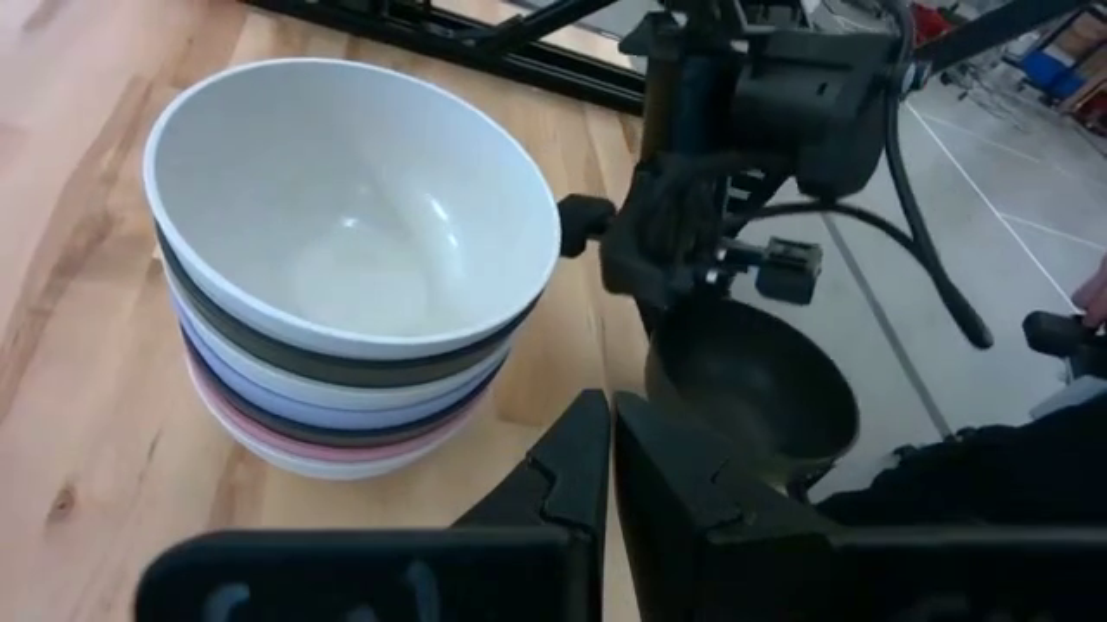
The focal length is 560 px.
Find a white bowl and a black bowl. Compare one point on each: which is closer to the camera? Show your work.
White bowl: pixel (355, 208), depth ~ 28.7 cm
Black bowl: pixel (739, 374), depth ~ 36.3 cm
Compare the depths: 28.7 < 36.3
Answer: white bowl
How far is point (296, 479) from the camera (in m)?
0.305
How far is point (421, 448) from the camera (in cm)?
25.2
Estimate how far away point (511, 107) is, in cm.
59.9
